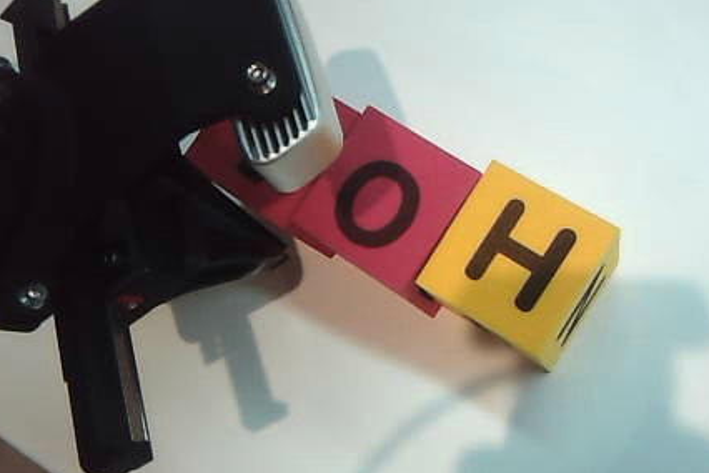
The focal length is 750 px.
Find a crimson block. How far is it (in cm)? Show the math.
Location: (388, 199)
Edge pixels: (361, 269), (436, 146)
Size in pixels = √((436 - 361)² + (269 - 146)²) = 144 px
Physical size ≈ 4.9 cm
Distance from the camera = focal length × physical size / size in pixels = 750 × 4.9 / 144 = 25.5 cm
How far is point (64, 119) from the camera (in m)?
0.203
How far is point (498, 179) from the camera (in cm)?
25.1
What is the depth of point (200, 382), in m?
0.318
